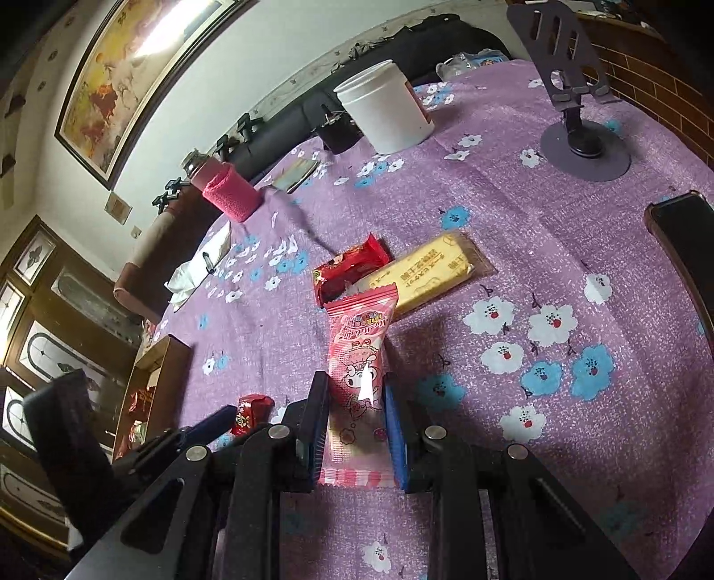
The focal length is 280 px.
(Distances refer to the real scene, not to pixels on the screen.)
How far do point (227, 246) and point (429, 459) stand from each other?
0.505m

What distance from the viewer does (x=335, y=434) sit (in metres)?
0.110

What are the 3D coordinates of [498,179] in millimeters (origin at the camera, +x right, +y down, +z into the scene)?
(115, -100, 176)

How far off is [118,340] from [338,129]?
340.7 centimetres

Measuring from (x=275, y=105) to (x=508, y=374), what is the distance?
1.731 m

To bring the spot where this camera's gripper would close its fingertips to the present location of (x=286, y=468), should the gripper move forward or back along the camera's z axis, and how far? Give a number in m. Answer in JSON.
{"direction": "back", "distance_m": 0.061}

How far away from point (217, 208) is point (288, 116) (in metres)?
0.850

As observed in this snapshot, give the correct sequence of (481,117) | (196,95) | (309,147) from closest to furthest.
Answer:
1. (481,117)
2. (309,147)
3. (196,95)

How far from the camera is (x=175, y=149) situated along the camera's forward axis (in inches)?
54.30

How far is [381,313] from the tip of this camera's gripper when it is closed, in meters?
0.036

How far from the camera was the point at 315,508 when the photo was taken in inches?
5.04

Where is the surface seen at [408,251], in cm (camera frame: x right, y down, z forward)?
(4.0, -4.0, 19.4)

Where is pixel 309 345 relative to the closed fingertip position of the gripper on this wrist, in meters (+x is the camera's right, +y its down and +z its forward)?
(-0.034, -0.008, 0.074)

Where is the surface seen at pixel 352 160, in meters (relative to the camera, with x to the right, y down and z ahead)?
(-0.001, -0.209, 0.351)

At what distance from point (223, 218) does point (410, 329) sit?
0.666 m

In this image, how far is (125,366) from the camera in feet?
7.583

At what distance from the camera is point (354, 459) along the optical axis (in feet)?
0.339

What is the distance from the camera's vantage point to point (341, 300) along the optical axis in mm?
149

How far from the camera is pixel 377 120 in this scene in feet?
0.841

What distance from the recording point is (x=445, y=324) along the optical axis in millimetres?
148

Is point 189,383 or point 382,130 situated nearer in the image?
point 382,130

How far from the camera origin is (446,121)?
0.269m

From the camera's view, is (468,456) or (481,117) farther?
(481,117)

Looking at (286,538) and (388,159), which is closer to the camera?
(286,538)

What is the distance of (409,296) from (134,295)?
4.863ft

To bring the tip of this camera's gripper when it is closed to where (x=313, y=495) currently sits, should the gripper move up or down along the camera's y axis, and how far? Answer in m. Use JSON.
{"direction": "down", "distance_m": 0.075}

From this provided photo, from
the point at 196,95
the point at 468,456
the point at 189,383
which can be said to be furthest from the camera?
the point at 196,95
